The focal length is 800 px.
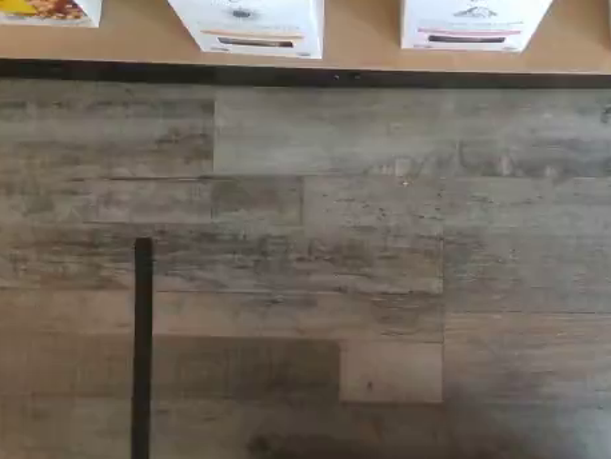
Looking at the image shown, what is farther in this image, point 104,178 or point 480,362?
point 104,178

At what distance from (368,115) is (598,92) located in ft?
0.802

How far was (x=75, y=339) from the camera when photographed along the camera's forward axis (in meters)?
0.863

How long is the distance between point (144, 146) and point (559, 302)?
0.470 m

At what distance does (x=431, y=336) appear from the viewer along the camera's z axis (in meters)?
0.829

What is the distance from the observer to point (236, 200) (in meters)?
0.864

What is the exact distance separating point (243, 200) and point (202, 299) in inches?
4.46

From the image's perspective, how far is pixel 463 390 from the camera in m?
0.820

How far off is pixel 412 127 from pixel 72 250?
0.385 m

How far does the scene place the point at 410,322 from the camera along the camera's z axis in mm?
833

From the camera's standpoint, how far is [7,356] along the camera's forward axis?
868 mm

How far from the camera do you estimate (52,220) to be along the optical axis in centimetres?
87.9

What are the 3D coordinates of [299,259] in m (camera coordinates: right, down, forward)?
(-0.006, 0.032, 0.851)

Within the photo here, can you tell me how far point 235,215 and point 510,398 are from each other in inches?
13.58

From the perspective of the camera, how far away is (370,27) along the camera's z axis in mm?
799

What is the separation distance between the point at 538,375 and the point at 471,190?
0.670 feet

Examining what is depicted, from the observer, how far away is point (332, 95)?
0.869 meters

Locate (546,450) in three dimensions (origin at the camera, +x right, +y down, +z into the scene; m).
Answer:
(0.245, 0.225, 0.807)

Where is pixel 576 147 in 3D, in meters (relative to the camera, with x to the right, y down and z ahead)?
(0.287, -0.087, 0.839)

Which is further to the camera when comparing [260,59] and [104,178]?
[104,178]

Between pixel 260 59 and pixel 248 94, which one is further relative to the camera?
pixel 248 94
